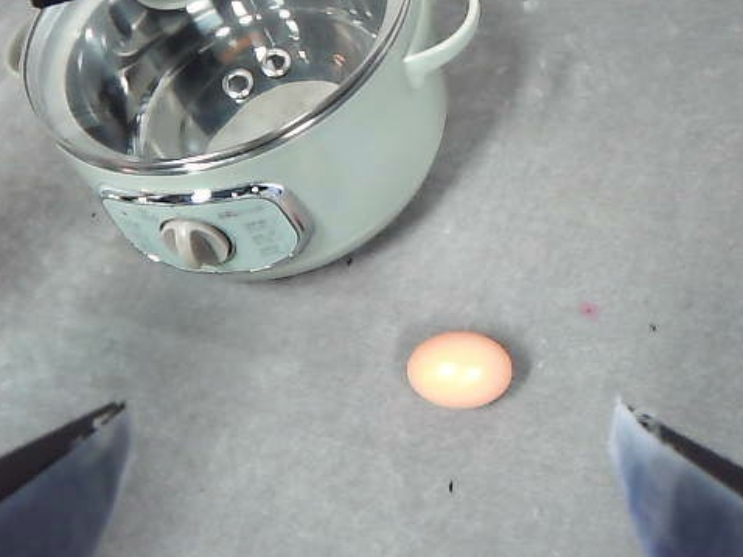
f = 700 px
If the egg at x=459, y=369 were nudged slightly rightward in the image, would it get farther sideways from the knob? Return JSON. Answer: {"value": "yes"}
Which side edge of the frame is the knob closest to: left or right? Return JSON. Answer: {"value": "left"}
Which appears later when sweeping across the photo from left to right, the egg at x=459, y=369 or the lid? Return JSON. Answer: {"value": "the egg"}
